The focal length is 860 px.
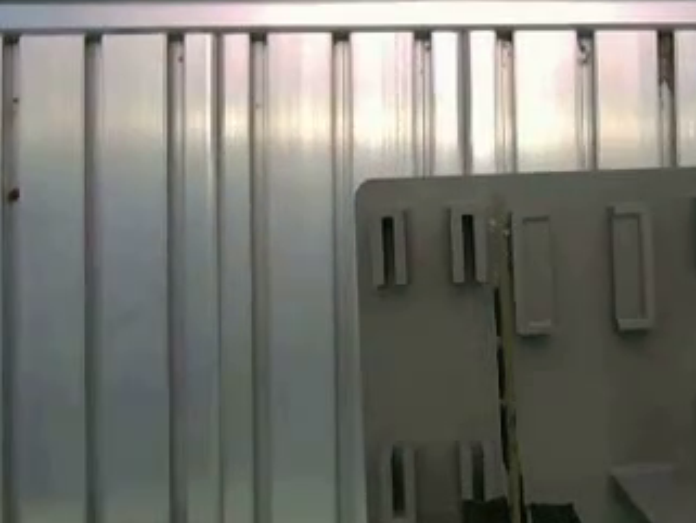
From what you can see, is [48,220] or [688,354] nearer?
[688,354]

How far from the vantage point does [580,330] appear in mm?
398

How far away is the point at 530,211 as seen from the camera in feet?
1.274

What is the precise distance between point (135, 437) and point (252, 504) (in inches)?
2.53

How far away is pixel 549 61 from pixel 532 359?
0.470ft

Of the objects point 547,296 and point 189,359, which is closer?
point 547,296

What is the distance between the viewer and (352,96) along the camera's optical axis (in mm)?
416

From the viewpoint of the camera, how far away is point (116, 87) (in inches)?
16.79

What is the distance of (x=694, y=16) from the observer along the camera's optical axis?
0.396 m

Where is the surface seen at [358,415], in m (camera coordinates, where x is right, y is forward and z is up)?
(0.006, 0.419, -0.073)

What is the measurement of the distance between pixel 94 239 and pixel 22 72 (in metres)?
0.088

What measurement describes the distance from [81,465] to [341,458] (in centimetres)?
12.3

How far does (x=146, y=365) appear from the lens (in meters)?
0.428

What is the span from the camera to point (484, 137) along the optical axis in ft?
1.341

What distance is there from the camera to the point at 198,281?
42.5 cm

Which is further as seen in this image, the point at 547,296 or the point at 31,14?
the point at 31,14

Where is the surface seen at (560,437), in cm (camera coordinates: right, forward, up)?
(10.1, 40.1, -8.3)

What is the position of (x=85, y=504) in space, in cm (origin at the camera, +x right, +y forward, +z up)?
(-12.2, 43.3, -11.5)

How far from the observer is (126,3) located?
426 millimetres

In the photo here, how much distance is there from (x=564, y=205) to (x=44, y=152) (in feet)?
0.821

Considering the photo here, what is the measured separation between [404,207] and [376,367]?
77 mm
